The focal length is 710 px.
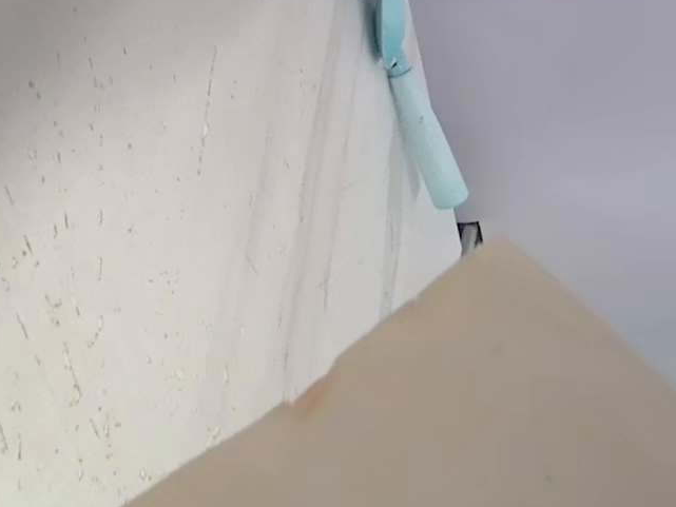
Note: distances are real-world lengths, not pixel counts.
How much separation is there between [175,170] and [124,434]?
0.297 ft

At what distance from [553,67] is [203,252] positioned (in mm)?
487

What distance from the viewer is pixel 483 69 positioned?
67.8 cm

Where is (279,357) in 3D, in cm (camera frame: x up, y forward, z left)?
(-4.4, 32.9, 2.9)

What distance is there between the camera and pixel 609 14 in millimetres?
640

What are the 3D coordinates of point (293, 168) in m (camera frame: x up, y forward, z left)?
(0.040, 0.356, 0.025)

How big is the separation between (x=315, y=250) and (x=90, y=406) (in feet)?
0.618

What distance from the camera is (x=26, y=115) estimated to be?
182mm

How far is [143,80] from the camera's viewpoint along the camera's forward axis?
0.782ft

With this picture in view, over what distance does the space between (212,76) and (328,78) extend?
0.453 feet

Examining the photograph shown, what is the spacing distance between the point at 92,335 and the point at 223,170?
0.341ft

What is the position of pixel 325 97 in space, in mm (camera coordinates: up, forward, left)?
(82, 406, 11)

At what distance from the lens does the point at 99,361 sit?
0.207 m

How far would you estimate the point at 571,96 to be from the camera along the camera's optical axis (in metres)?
0.688

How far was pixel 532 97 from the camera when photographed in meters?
0.691

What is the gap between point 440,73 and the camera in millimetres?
683

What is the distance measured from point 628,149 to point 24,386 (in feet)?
2.095

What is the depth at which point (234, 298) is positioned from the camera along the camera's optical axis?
292mm
